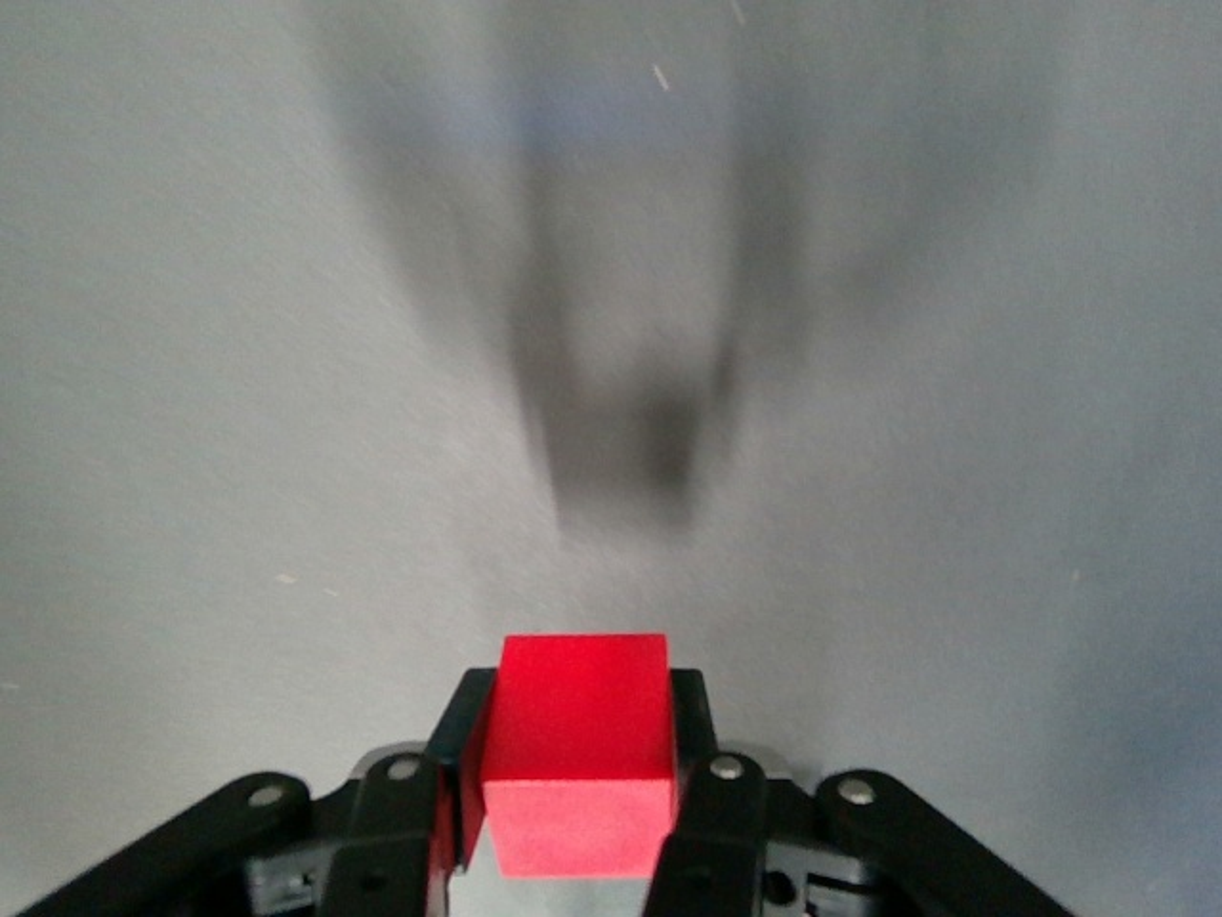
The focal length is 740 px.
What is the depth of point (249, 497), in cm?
19.9
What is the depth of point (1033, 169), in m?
0.156
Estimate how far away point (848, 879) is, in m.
0.101
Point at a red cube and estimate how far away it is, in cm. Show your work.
Position in the image: (577, 757)
Opposite edges: (578, 635), (578, 877)
Apparent size = 877 - 635 = 242 px
True size ≈ 4.6 cm
Depth = focal length × true size / apparent size = 740 × 4.6 / 242 = 14.1 cm
